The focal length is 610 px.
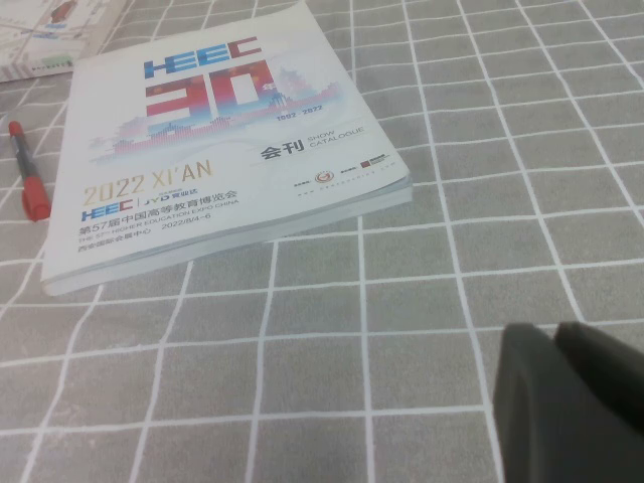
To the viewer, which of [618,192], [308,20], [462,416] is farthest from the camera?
[308,20]

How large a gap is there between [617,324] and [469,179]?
11.9cm

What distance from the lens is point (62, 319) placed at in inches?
12.47

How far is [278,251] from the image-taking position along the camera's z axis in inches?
12.90

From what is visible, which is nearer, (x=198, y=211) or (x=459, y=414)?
(x=459, y=414)

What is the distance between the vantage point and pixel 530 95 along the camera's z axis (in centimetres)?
39.2

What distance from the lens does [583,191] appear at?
317 mm

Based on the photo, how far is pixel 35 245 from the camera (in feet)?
1.194

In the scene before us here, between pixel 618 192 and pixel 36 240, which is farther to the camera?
pixel 36 240

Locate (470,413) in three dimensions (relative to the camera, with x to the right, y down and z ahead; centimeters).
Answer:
(6.0, 6.3, 23.5)

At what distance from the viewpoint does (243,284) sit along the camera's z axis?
313 mm

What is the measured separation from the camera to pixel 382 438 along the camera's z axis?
23.4 cm

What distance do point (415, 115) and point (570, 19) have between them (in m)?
0.157

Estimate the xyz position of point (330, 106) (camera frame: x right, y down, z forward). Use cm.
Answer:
(1.1, -9.2, 39.4)

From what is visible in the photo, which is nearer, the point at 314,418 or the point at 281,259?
the point at 314,418

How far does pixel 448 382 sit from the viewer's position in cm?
24.7

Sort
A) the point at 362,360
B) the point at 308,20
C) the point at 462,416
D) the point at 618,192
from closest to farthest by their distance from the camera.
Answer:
1. the point at 462,416
2. the point at 362,360
3. the point at 618,192
4. the point at 308,20

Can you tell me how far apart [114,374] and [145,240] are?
8.1cm

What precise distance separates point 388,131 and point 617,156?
0.432 ft

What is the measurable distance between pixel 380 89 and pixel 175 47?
17.6cm

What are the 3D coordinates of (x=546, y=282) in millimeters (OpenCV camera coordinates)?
(105, 15, 276)

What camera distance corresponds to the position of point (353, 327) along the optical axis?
0.911ft
